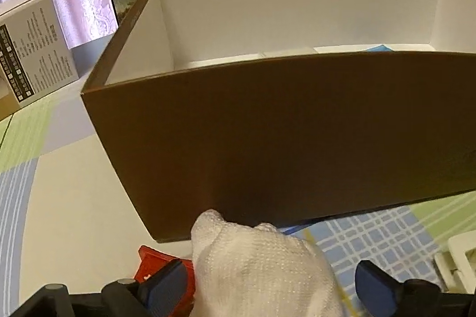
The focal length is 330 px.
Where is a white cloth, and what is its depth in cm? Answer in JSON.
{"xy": [268, 293], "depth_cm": 14.2}
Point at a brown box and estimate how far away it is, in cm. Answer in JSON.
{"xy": [326, 149], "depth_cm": 16.8}
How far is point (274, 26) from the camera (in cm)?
34.6
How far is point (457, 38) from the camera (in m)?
0.324
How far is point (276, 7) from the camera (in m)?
0.329
